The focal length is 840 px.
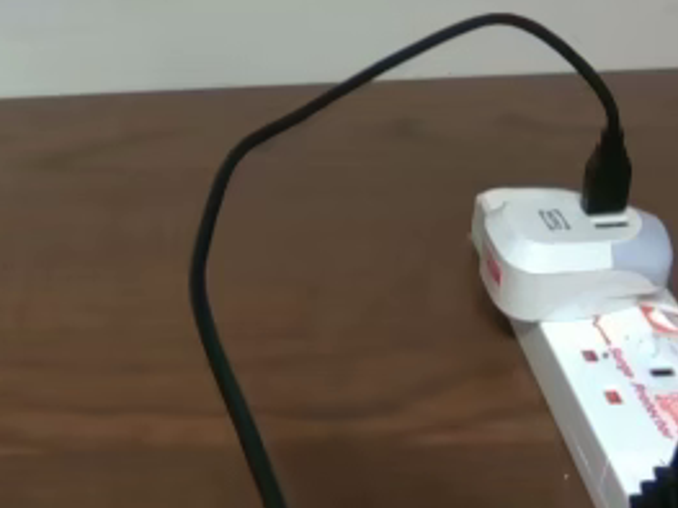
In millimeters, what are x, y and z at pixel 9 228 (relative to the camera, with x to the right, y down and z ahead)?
(-185, -14, 448)

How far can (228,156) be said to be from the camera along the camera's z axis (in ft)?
1.716

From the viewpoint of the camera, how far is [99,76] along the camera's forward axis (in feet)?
1.968

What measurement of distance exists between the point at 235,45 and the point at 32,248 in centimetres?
24.3

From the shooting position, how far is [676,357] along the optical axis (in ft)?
1.105

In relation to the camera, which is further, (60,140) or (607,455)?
(60,140)

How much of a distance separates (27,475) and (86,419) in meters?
0.034

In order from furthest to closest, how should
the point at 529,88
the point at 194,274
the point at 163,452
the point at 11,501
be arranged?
the point at 529,88, the point at 194,274, the point at 163,452, the point at 11,501

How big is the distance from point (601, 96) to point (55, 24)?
1.252 feet

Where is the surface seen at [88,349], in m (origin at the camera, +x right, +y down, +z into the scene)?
(-0.112, 0.043, 0.365)

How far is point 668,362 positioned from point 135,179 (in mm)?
306

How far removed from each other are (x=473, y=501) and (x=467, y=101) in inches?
13.67

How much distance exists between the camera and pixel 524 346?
366mm

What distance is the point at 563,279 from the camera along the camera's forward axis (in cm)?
34.2

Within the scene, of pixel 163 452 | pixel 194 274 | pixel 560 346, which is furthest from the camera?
pixel 194 274

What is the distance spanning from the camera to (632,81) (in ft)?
2.046

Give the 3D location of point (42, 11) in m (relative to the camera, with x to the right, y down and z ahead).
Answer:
(-0.211, -0.173, 0.568)

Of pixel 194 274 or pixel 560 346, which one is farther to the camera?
pixel 194 274

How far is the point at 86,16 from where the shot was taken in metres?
0.575

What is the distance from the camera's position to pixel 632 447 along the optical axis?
298 millimetres

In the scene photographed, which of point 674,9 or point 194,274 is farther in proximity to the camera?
point 674,9

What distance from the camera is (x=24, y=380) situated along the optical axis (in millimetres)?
347
